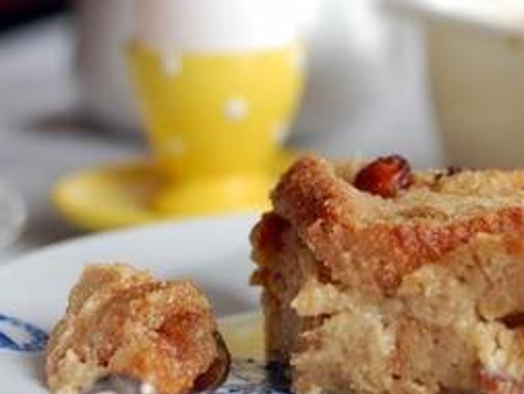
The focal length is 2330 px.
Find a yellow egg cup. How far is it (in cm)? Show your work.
Location: (216, 123)
Opposite edges: (185, 214), (239, 52)
Size in the image = sqrt((239 - 185)**2 + (214 - 52)**2) = 171 px
Real size ~ 5.2 cm
Depth = focal length * real size / size in the image = 2330 * 5.2 / 171 = 70.9 cm
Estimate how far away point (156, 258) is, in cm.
59.2
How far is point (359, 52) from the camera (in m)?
0.795
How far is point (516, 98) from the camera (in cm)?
67.5
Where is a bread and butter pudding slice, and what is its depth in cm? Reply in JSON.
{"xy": [479, 289], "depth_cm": 50.1}
